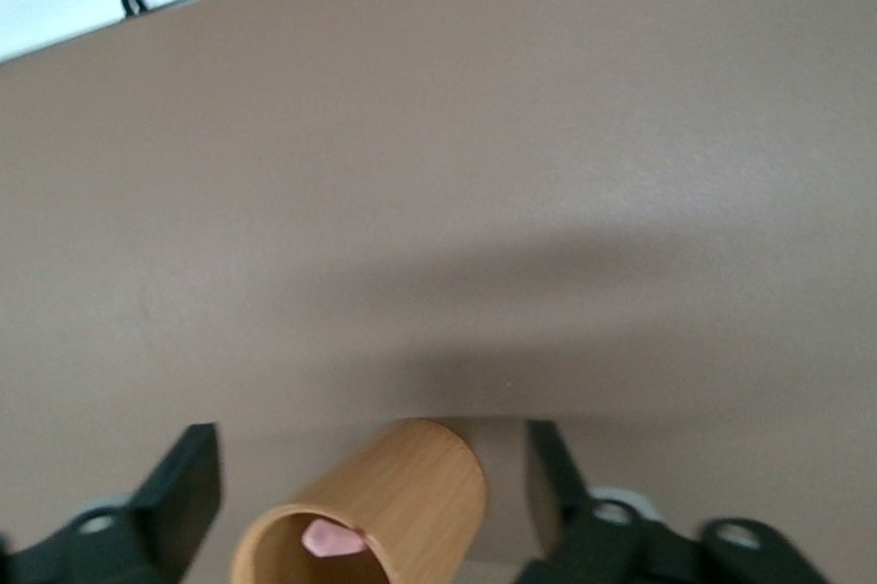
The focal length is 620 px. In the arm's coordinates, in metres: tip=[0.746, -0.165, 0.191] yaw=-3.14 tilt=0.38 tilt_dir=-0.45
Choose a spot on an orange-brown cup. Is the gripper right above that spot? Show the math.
Orange-brown cup: at (377, 518)
Going straight down, the gripper lands at: (508, 337)
Gap right in the image ≈ -0.033 m
Gap up in the image ≈ -0.058 m
Image right, in the arm's axes = (cos(yaw), sin(yaw)) = (cos(-3.14), sin(-3.14)) = (-1.000, -0.002)
Image up, in the arm's axes = (-sin(yaw), cos(yaw)) = (0.002, -1.000)
Move = gap right × image right + gap up × image up = -0.033 × (-1.000, -0.002) + (-0.058) × (0.002, -1.000) = (0.033, 0.058) m
Goal = tip + move = (0.746, -0.165) + (0.033, 0.058) = (0.779, -0.107) m
Distance to move = √(0.033² + 0.058²) = 0.067 m
Lined up (within 0.02 m)? 0.067 ≥ 0.02, so no
